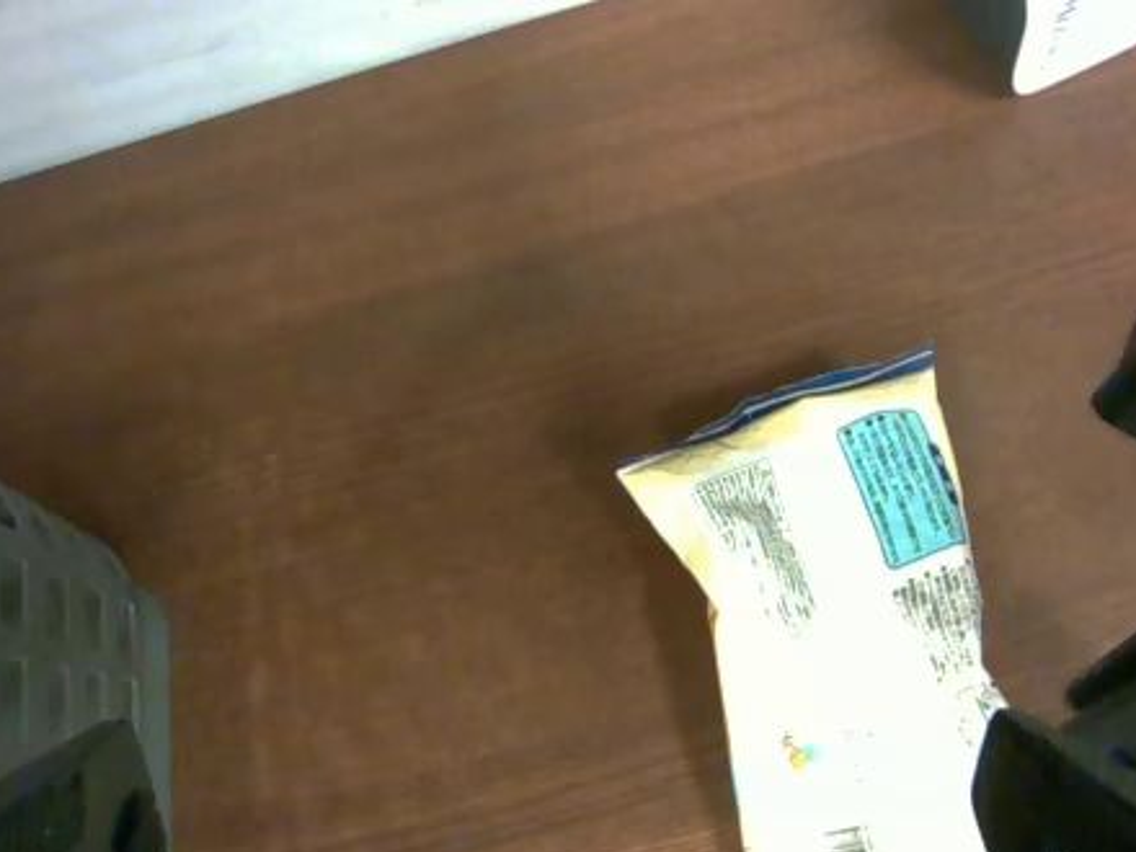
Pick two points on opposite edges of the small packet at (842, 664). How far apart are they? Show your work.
Physical size ~ 9.5 cm
Opposite edges: (723, 691), (980, 634)
Apparent size = sqrt((980 - 723)**2 + (691 - 634)**2) = 263 px
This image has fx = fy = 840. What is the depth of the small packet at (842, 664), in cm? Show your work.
Distance = focal length * physical size / apparent size = 840 * 9.5 / 263 = 30.3 cm
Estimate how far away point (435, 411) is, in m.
0.41
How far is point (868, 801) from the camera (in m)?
0.31
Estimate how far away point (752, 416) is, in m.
0.34
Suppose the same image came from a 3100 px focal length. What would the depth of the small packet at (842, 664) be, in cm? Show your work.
Distance = focal length * physical size / apparent size = 3100 * 9.5 / 263 = 112.0 cm
